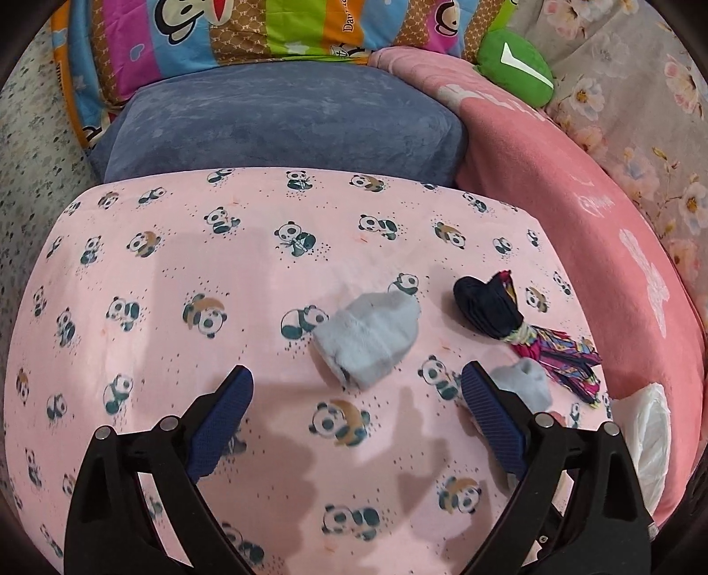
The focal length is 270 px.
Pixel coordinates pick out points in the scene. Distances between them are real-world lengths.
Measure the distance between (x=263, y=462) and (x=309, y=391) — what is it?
0.055 metres

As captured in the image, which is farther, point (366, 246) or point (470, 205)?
point (470, 205)

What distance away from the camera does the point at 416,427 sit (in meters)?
0.158

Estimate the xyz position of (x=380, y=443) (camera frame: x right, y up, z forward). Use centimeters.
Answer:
(1.6, -9.7, 14.9)

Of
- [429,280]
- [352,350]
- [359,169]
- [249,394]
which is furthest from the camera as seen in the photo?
[359,169]

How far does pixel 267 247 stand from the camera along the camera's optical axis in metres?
0.207

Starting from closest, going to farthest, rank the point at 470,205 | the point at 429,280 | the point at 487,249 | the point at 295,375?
the point at 295,375
the point at 429,280
the point at 487,249
the point at 470,205

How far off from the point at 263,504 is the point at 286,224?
0.210 meters

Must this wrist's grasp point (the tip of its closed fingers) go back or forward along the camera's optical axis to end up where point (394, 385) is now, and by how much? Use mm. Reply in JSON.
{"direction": "forward", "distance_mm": 40}

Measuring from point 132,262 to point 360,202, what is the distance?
0.219 m

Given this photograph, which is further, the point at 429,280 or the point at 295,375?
the point at 429,280

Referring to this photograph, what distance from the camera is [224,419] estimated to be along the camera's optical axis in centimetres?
8.3

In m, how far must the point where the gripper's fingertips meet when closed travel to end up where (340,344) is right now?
0.010

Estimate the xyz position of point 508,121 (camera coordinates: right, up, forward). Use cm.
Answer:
(33.1, 35.9, 44.0)

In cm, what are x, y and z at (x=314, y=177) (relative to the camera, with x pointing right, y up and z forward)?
(-4.1, 11.4, 26.3)

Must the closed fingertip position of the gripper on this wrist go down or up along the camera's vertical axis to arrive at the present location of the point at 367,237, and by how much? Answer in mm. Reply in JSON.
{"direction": "up", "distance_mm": 77}

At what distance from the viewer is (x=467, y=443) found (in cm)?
15.6

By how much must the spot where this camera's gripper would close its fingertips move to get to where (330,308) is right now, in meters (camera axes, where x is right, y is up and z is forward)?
(-0.017, 0.020, 0.059)

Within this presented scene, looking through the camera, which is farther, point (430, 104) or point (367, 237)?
point (430, 104)

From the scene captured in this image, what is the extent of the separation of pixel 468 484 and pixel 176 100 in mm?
644

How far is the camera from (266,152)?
349 mm

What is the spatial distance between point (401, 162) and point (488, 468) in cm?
53.1

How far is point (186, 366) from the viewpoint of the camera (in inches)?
5.81

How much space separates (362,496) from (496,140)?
0.603 meters

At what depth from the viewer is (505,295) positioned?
0.171 m

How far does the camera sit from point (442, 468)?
0.145m

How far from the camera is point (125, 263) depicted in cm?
17.3
